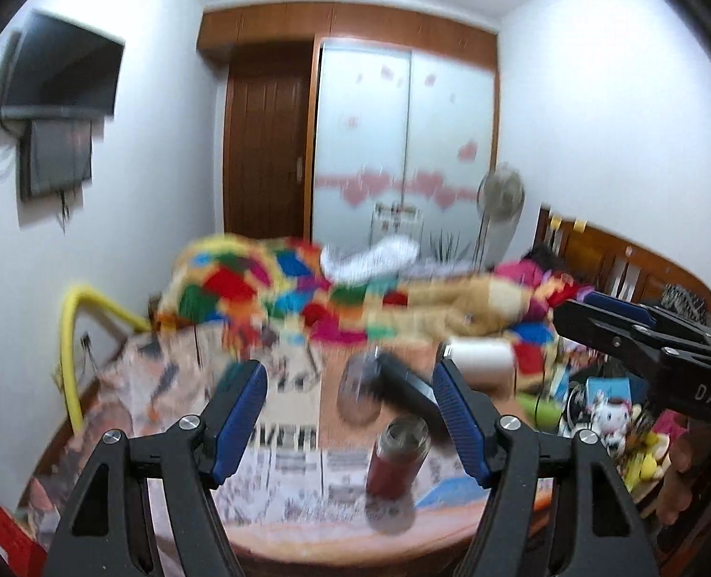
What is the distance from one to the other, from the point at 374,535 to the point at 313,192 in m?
2.217

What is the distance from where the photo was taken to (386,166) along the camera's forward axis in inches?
84.01

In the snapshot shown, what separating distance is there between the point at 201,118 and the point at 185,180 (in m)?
0.659

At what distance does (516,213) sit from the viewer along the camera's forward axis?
6.036 feet

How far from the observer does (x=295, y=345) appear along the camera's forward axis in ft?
2.324

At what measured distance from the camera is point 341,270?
1.174 metres

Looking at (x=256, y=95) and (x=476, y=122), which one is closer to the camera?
(x=476, y=122)

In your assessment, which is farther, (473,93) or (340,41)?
(473,93)

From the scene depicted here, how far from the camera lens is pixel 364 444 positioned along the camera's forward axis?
15.17 inches

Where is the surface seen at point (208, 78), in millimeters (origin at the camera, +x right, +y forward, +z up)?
(-1354, 1908, 1954)

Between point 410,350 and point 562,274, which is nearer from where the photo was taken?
point 410,350

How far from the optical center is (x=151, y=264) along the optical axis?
1564mm

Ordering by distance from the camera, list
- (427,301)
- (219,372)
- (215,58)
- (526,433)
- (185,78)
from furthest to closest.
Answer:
(215,58)
(185,78)
(427,301)
(219,372)
(526,433)

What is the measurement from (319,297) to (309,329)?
143 millimetres

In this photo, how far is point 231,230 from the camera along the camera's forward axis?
281.7cm

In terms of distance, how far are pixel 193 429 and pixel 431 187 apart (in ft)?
7.871

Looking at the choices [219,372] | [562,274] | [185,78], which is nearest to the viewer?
[219,372]

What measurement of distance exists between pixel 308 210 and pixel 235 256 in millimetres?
1328

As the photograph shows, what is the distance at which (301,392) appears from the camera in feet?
1.567

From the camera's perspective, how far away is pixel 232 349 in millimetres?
655

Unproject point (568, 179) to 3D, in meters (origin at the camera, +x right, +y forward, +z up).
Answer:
(1.282, 1.309, 0.655)

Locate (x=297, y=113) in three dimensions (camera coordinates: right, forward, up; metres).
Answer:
(-0.553, 2.408, 1.695)

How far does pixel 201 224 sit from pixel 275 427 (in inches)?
99.27
